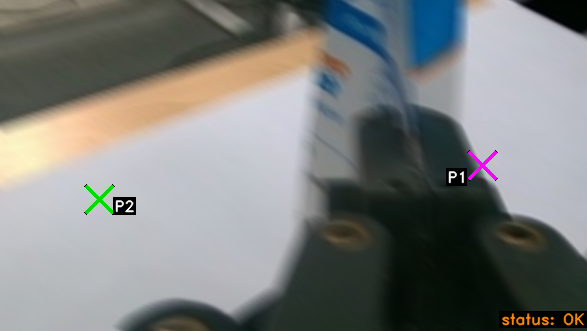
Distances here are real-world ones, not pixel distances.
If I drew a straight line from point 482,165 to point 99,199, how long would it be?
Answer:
Best guess: 0.231 meters.
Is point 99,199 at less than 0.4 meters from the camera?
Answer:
Yes
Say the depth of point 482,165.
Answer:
About 0.343 meters.
